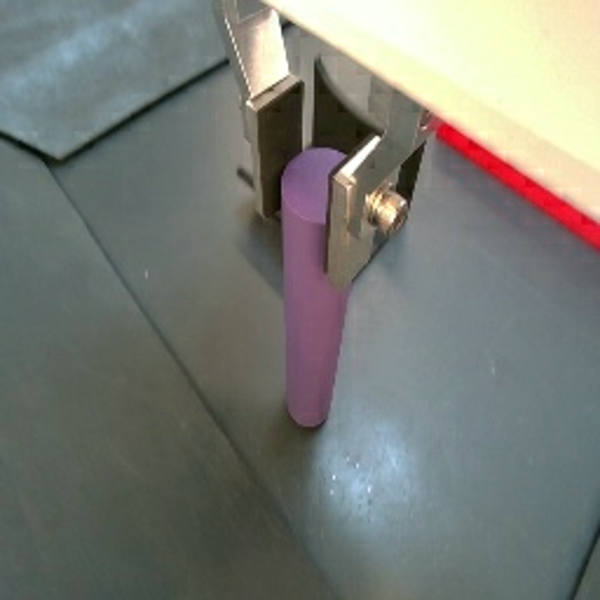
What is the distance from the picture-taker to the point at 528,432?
10.14 inches

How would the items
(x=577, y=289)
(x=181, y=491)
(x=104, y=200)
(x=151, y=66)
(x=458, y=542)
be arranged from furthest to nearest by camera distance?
(x=151, y=66)
(x=104, y=200)
(x=577, y=289)
(x=458, y=542)
(x=181, y=491)

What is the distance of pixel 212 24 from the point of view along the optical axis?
46.1 centimetres

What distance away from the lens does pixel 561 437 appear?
0.256m

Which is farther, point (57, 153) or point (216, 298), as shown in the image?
point (57, 153)

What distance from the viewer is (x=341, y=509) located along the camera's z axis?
238mm

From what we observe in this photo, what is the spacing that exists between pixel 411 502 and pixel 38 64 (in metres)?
0.467

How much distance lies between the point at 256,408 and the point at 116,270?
6.47 inches

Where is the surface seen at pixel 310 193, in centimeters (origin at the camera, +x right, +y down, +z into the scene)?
(0.7, -3.0, 13.7)

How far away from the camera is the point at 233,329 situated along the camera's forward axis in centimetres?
29.8

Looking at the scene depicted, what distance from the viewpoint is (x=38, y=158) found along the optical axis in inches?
15.01

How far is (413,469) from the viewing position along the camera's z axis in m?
0.248

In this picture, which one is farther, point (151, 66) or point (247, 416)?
point (151, 66)

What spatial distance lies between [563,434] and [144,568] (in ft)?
0.905

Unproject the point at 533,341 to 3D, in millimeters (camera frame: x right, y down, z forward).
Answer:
(192, 25, 290)

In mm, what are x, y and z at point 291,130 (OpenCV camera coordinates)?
(-1, -48, 139)

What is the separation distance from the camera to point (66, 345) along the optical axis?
224mm

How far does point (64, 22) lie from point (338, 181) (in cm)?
43.1

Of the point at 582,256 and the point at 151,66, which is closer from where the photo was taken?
the point at 582,256

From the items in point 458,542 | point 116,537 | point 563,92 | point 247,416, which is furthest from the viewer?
point 247,416

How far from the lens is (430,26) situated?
0.204 ft

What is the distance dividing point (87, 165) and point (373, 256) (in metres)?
0.310

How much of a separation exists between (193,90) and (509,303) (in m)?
0.390
